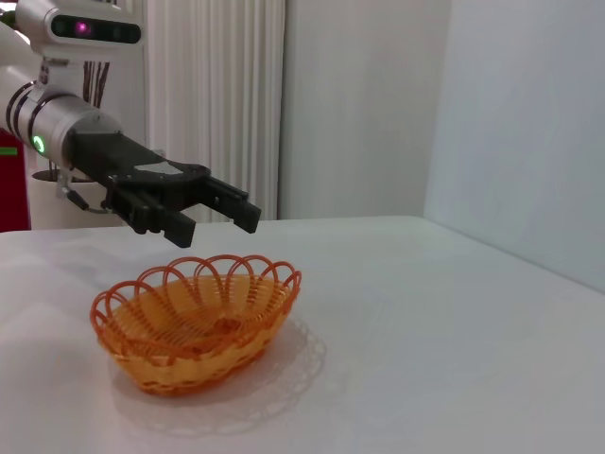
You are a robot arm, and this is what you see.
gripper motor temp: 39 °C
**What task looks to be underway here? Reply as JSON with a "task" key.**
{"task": "unclear, possibly reaching for or placing something in the basket"}

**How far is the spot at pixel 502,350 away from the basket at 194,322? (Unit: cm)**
25 cm.

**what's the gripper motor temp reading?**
39 °C

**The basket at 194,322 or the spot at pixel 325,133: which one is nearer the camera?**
The basket at 194,322.

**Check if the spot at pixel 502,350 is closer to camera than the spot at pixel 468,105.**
Yep.

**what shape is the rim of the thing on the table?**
It's roughly oval, with a row of scalloped loops along the edge.

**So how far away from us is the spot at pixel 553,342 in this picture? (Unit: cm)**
49 cm.

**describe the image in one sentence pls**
A robot arm with a black two-finger gripper hovers over an orange woven basket on a white table, with pale curtains and walls behind.

